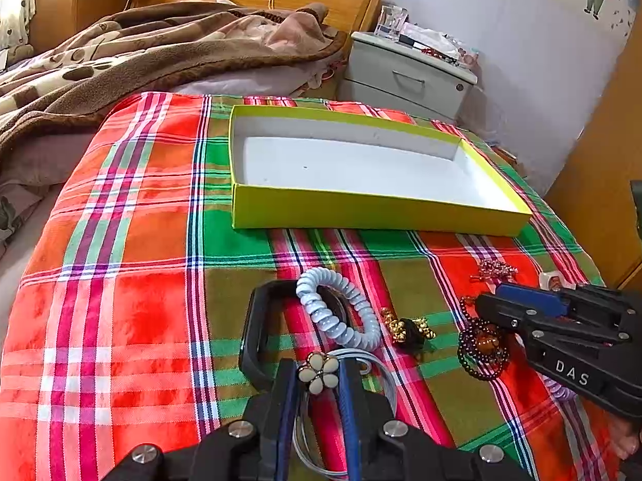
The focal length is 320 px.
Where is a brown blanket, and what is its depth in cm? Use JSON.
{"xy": [93, 77], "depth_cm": 32.2}
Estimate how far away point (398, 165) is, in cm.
30.5
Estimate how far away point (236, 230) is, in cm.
19.9
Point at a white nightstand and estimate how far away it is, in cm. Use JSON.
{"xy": [387, 74], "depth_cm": 78.7}
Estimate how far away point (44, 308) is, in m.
0.129
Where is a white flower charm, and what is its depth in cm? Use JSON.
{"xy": [316, 372], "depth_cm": 12.3}
